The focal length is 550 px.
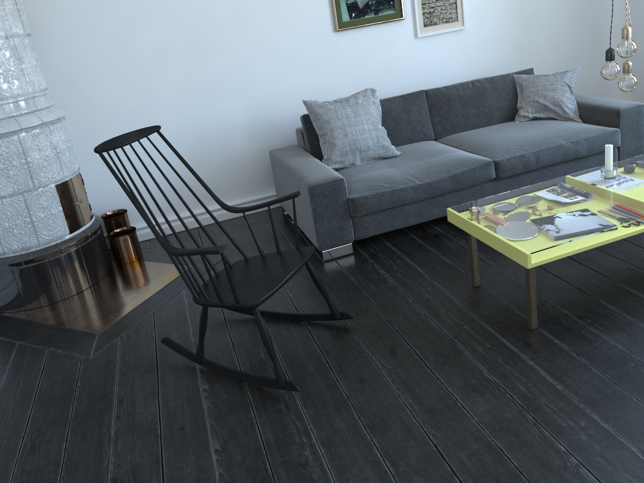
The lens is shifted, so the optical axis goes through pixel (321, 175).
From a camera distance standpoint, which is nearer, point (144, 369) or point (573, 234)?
point (144, 369)

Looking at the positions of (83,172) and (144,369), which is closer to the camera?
(144,369)

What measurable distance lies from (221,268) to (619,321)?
2128 millimetres

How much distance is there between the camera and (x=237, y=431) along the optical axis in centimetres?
201

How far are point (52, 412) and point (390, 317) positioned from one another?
1487 millimetres

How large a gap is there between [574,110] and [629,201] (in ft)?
24.7

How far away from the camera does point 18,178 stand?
305 centimetres

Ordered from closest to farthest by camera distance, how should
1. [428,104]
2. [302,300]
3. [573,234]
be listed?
[302,300] → [428,104] → [573,234]

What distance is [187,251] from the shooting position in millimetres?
2150

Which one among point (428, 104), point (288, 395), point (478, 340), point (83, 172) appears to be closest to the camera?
point (288, 395)

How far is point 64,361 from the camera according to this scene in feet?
8.63

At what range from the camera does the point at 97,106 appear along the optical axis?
371 centimetres

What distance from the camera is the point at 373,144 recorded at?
11.8 ft

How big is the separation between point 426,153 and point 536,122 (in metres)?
0.96

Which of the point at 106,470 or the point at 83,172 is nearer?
the point at 106,470

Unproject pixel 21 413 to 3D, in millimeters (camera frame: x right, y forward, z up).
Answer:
(-1249, 2299, -988)

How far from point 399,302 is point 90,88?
246 centimetres

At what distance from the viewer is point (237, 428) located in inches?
79.7

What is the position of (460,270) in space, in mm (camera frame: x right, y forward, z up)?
(719, 2885, -496)

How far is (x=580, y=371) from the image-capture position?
6.68 ft

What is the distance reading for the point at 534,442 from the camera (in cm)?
176

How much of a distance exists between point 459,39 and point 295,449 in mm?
3442

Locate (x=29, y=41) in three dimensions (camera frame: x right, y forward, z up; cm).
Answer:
(-167, 315, 76)
